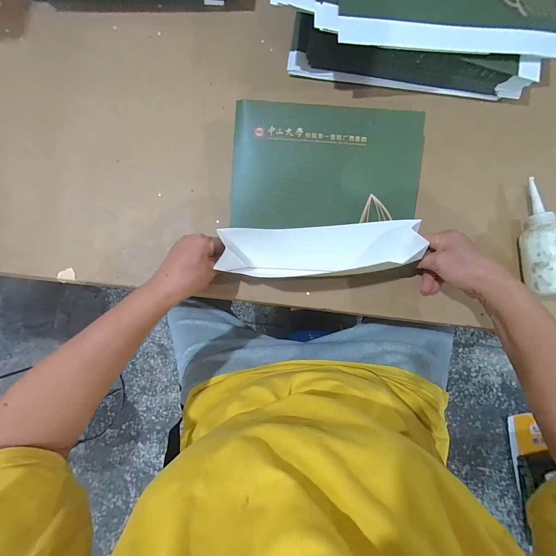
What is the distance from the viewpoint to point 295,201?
0.411 m

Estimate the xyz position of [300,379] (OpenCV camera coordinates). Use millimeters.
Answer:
(29, 134, 368)

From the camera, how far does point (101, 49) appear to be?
45.6cm

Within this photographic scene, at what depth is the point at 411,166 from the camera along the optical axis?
0.401m

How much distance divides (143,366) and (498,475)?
55.10 inches

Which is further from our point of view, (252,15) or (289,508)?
(252,15)

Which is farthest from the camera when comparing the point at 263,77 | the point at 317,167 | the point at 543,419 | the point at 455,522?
the point at 263,77

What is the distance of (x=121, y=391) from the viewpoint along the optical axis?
1.079m

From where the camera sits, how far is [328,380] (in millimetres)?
362

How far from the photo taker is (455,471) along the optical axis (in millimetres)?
1042

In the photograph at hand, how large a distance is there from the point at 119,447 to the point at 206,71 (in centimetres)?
124.7

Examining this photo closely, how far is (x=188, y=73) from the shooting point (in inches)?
17.77

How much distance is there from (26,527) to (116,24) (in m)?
0.652

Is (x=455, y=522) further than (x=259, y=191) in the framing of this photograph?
No

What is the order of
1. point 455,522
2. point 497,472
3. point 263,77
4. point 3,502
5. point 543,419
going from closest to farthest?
point 455,522
point 3,502
point 543,419
point 263,77
point 497,472

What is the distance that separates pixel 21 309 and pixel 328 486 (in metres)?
1.373

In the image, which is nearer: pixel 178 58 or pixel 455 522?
pixel 455 522

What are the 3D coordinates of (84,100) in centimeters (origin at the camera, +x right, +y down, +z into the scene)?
(-30.6, -28.0, 44.1)

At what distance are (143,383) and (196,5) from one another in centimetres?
113.4

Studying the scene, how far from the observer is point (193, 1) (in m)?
0.455

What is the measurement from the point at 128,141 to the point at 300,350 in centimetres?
44.4

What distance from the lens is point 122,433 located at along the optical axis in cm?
106.7

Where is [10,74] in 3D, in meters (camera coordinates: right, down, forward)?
(-0.437, -0.333, 0.458)
